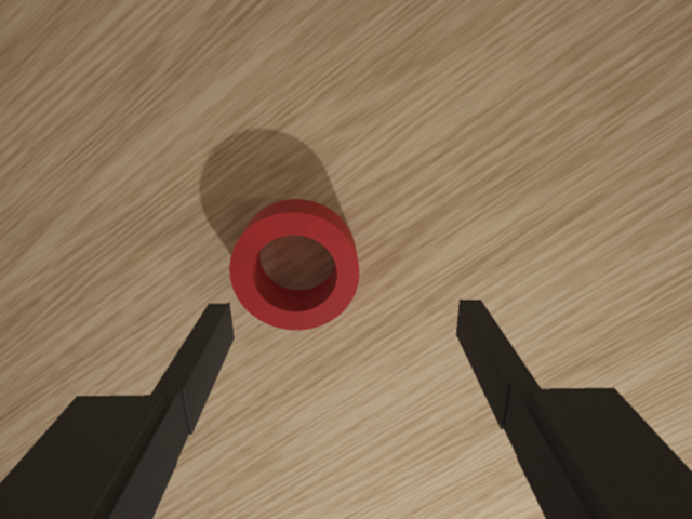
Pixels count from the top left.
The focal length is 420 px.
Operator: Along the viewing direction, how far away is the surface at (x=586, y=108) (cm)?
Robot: Around 15.7 cm.
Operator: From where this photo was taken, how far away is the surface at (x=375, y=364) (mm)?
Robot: Around 198 mm.
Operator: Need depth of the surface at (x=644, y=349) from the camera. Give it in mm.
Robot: Around 202 mm.
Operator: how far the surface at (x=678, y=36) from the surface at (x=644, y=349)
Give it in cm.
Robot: Around 13.7 cm.
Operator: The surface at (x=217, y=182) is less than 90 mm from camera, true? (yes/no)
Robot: No.
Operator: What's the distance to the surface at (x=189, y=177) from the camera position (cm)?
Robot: Around 16.1 cm.
